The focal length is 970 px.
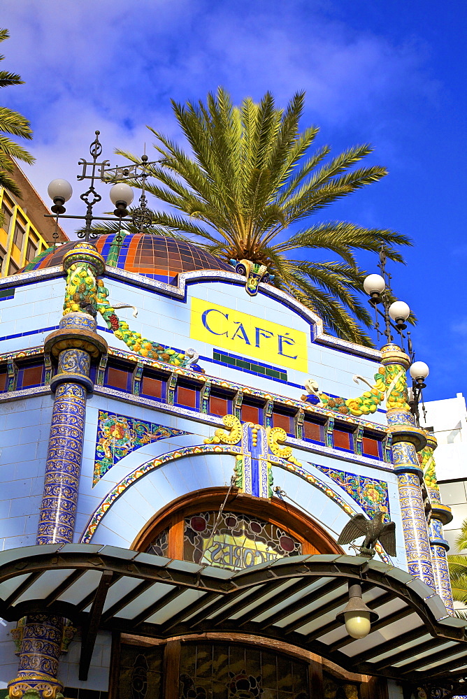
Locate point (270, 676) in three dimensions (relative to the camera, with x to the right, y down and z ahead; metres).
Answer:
(0.56, 5.01, 14.83)

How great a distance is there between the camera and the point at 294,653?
49.6 feet

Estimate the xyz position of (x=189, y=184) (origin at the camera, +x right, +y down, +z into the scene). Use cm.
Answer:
(-120, -454, 2656)

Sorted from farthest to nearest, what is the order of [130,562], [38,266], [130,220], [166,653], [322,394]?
[130,220], [38,266], [322,394], [166,653], [130,562]

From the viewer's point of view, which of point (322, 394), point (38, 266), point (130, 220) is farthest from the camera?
point (130, 220)

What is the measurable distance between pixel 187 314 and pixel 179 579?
19.7 ft

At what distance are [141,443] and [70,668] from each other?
12.0 ft

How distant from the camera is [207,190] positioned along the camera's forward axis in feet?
85.4

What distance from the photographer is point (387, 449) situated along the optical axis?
1755 centimetres

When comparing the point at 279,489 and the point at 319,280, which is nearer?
the point at 279,489

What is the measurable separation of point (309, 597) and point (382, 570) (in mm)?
1266

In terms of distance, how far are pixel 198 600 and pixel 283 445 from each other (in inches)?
169

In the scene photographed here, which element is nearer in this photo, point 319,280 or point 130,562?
point 130,562

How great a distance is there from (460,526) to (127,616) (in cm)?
2841

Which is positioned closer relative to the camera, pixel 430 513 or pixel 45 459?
pixel 45 459

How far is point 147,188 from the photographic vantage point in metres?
27.1

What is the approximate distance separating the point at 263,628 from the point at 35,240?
3989 cm

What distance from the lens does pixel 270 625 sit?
548 inches

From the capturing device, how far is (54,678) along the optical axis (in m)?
12.3

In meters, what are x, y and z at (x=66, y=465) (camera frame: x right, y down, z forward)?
(-2.37, 1.66, 13.76)

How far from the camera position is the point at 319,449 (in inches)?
661

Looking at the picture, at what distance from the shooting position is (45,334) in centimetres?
1572

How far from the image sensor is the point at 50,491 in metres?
13.5
